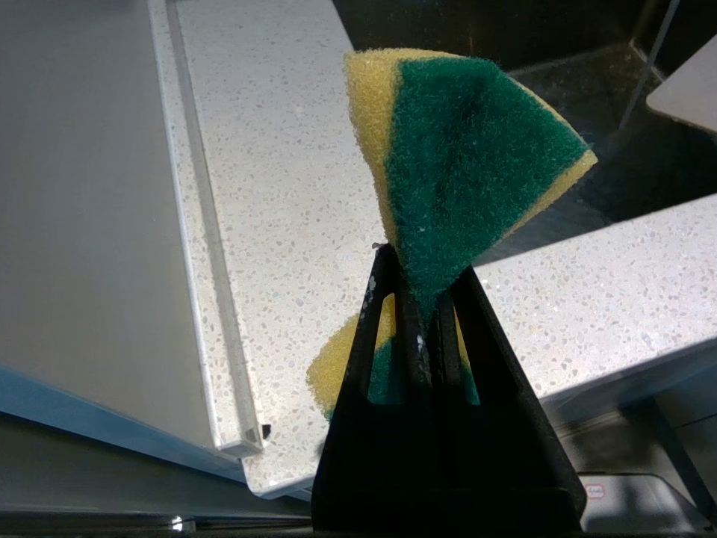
The distance between the lens and the spot at [677, 414] is ninety-one centimetres.
The real-world distance between the spot at [247, 329] and the spot at [340, 175] is approximately fifteen centimetres.
From the look of it, the spot at [217, 189] is thirty-nine centimetres from the camera.
For the spot at [206, 98] versus the spot at [247, 329], the deeper object is the spot at [206, 98].
Taking depth into account, the spot at [206, 98] and the spot at [646, 353] are forty-one centimetres apart.
Seen from the camera, the spot at [646, 353] lies at a depth of thirty-one centimetres.
In camera coordinates, the spot at [662, 335] has a depth of thirty-two centimetres.
